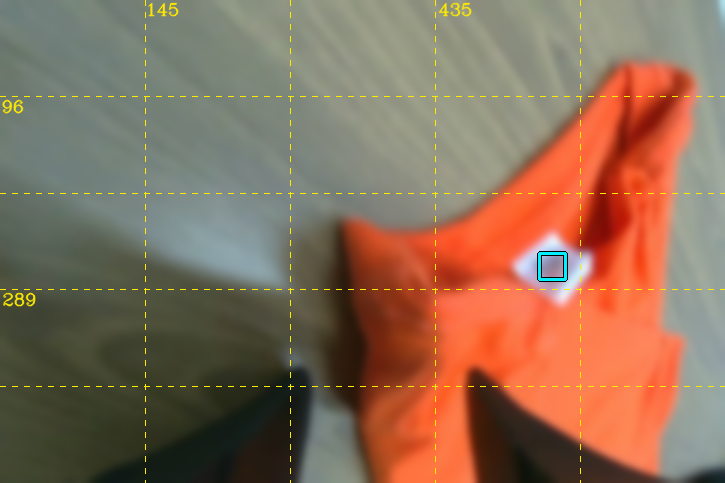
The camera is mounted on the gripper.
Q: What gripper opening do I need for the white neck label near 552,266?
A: 25 millimetres
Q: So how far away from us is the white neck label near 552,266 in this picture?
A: 207 millimetres
